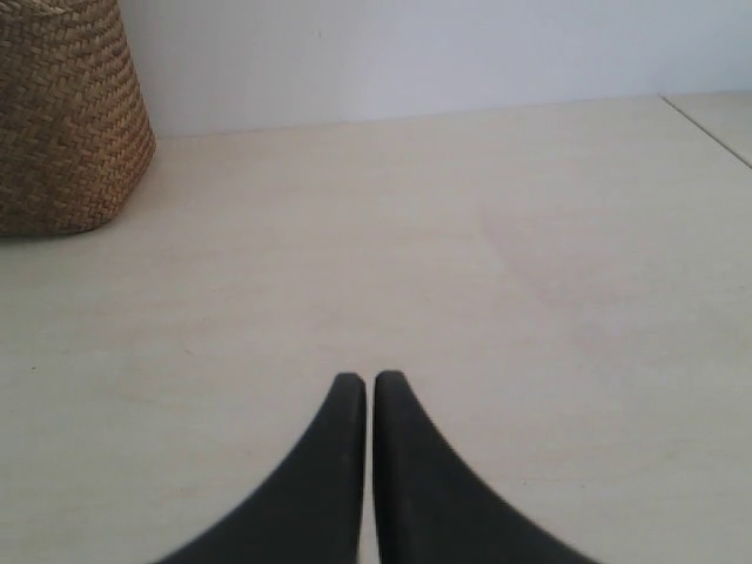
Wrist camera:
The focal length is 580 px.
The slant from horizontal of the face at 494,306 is 0 deg.
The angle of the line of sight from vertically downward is 52 deg.
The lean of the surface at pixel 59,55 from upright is 12 deg.
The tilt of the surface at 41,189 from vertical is 5 deg.
